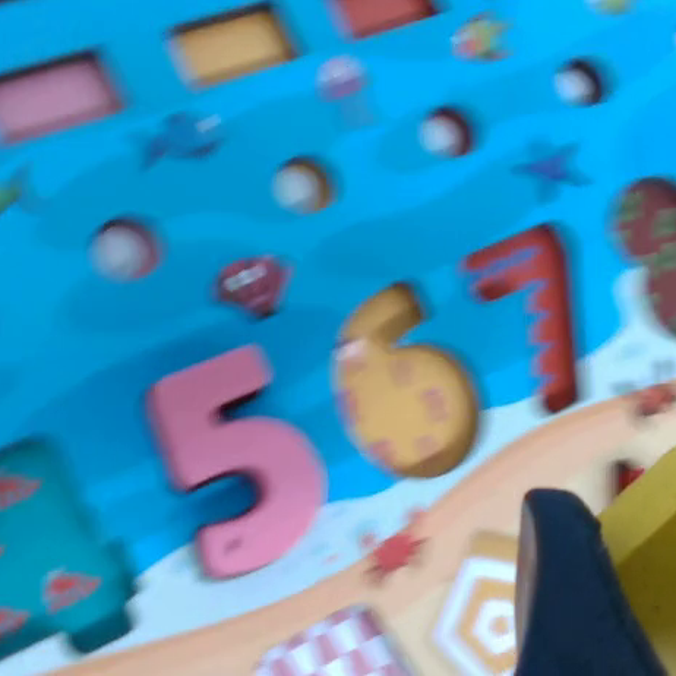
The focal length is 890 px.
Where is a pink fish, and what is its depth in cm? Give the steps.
Position in the image: (253, 281)
Edge pixels: (224, 269), (282, 294)
Span in pixels = √((282 − 224)² + (294 − 269)²) = 63 px
Physical span ≈ 1.2 cm
Depth = focal length × physical span ÷ span in pixels = 890 × 1.2 ÷ 63 = 17.0 cm
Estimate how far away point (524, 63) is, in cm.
20.9
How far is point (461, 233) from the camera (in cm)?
19.4
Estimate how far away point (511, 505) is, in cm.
18.3
